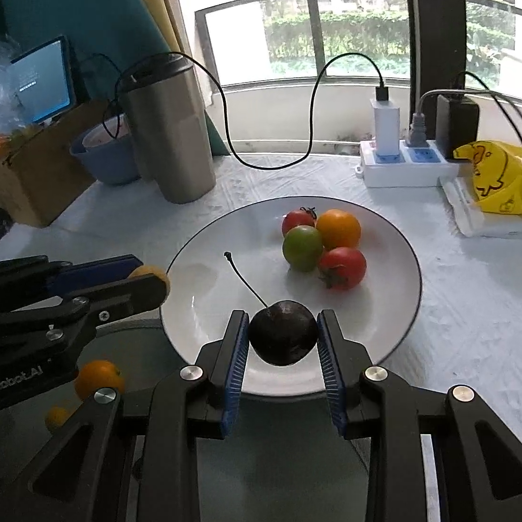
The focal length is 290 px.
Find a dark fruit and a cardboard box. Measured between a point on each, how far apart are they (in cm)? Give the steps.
Dark fruit: at (284, 330), depth ≈ 10.8 cm
Cardboard box: at (41, 178), depth ≈ 32.3 cm
Difference in the image plane ≈ 38.3 cm
Depth difference = 32.3 - 10.8 = 21.5 cm
Total distance = √(difference in the image plane² + depth difference²) = √(38.3² + 21.5²) = 43.9 cm
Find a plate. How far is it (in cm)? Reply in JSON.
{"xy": [376, 313], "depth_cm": 17.9}
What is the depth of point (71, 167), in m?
0.378
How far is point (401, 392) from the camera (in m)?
0.068
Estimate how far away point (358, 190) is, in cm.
30.2
